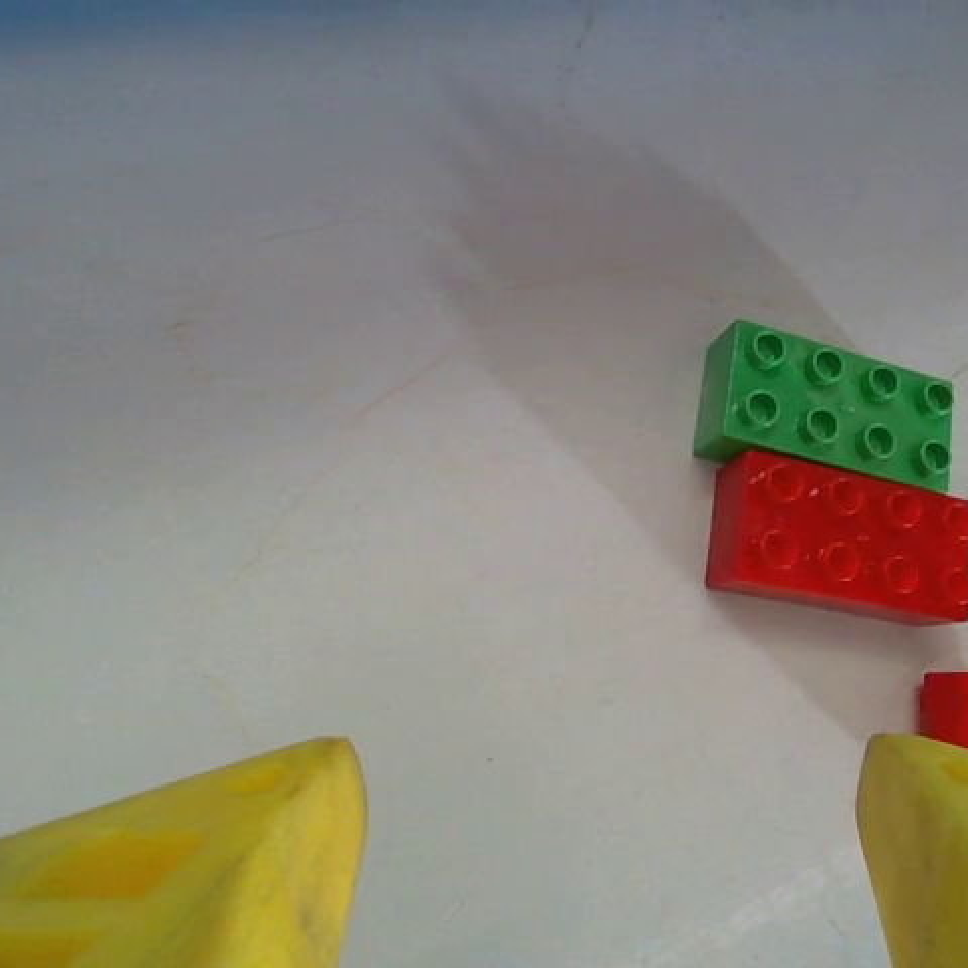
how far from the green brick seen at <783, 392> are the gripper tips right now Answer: Around 12.4 centimeters.
